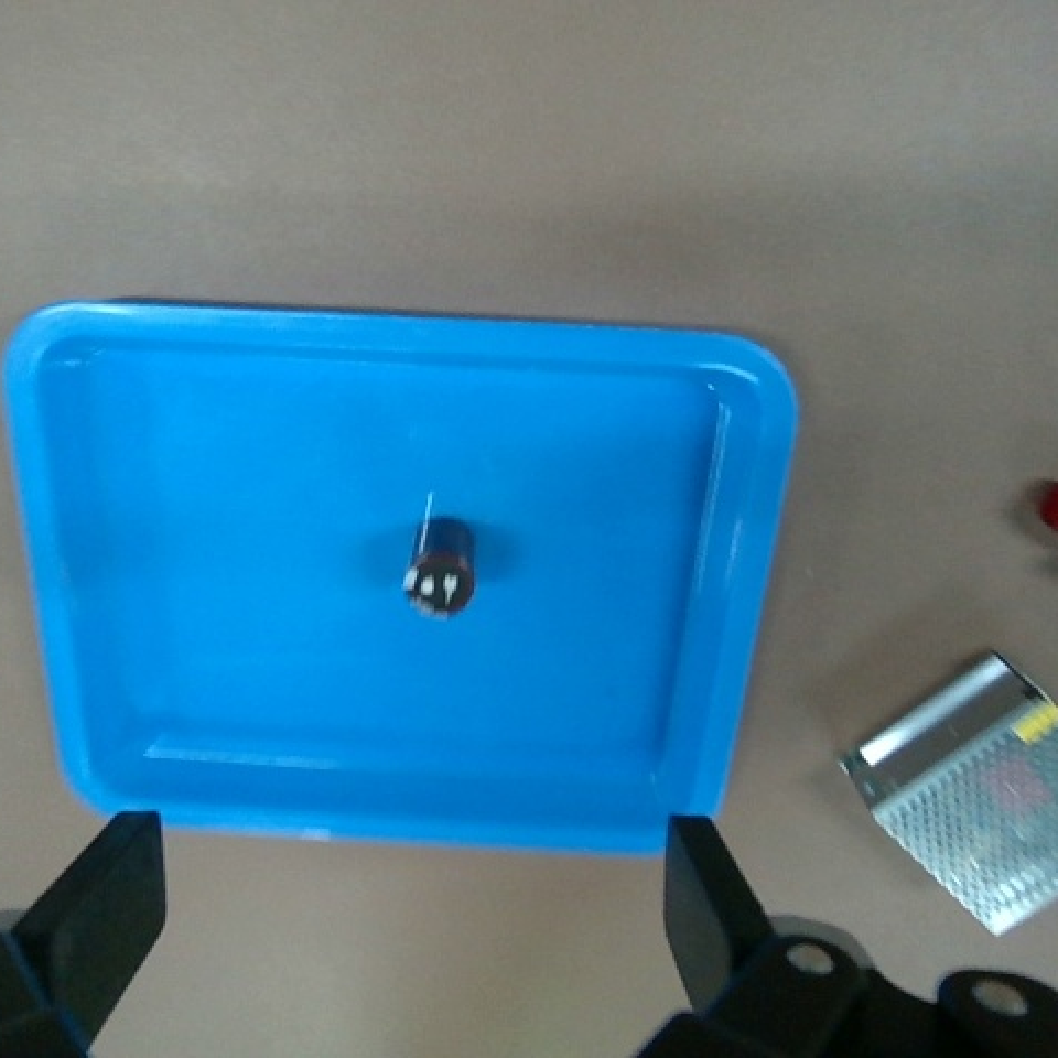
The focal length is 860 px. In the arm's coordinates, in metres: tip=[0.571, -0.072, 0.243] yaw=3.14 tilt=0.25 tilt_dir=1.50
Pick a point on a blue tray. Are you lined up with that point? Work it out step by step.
Blue tray: pixel (746, 574)
Going straight down, the gripper lands at: (453, 492)
Gap right in the image ≈ 0.132 m
Gap up in the image ≈ -0.034 m
Image right, in the arm's axes = (cos(yaw), sin(yaw)) = (cos(3.14), sin(3.14)) = (-1.000, 0.002)
Image up, in the arm's axes = (-sin(yaw), cos(yaw)) = (-0.002, -1.000)
Move = gap right · image right + gap up · image up = 0.132 · (-1.000, 0.002) + (-0.034) · (-0.002, -1.000) = (-0.132, 0.034) m
New position = tip + move = (0.571, -0.072) + (-0.132, 0.034) = (0.439, -0.038) m
Length of the move = √((-0.132)² + 0.034²) = 0.136 m
Lined up (within 0.02 m)? 0.136 ≥ 0.02, so no
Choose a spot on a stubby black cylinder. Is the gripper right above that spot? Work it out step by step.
Stubby black cylinder: pixel (444, 569)
Going straight down, the gripper lands at: (453, 492)
Gap right in the image ≈ -0.003 m
Gap up in the image ≈ -0.021 m
Image right, in the arm's axes = (cos(yaw), sin(yaw)) = (cos(3.14), sin(3.14)) = (-1.000, 0.002)
Image up, in the arm's axes = (-sin(yaw), cos(yaw)) = (-0.002, -1.000)
Move = gap right · image right + gap up · image up = -0.003 · (-1.000, 0.002) + (-0.021) · (-0.002, -1.000) = (0.003, 0.021) m
New position = tip + move = (0.571, -0.072) + (0.003, 0.021) = (0.574, -0.051) m
Length of the move = √(0.003² + 0.021²) = 0.021 m
Lined up (within 0.02 m)? 0.021 ≥ 0.02, so no
